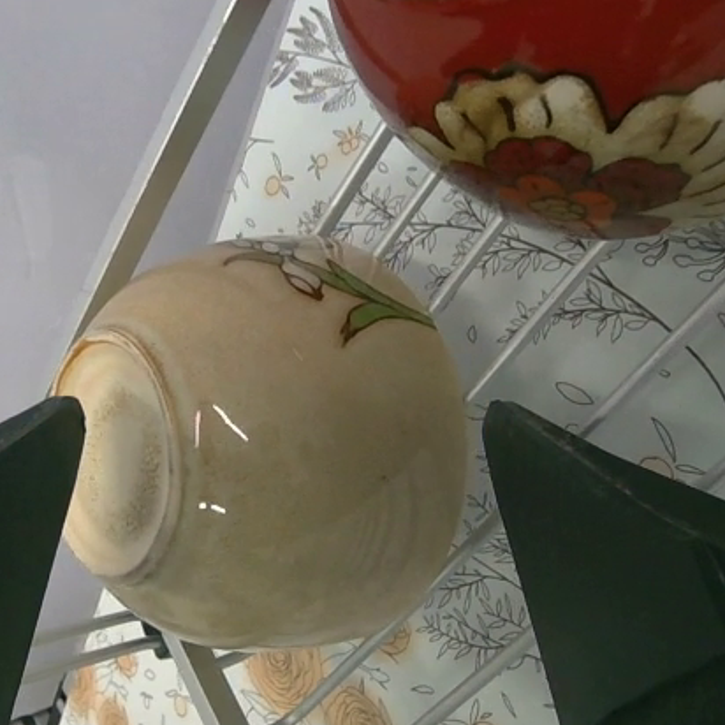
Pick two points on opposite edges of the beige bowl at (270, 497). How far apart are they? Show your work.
Actual span ~ 9.5 cm
Edge pixels: (248, 242), (276, 646)
Apparent span = sqrt((276 - 248)**2 + (646 - 242)**2) = 405 px
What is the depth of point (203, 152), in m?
0.316
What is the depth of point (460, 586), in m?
0.213
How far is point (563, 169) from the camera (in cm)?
11.4
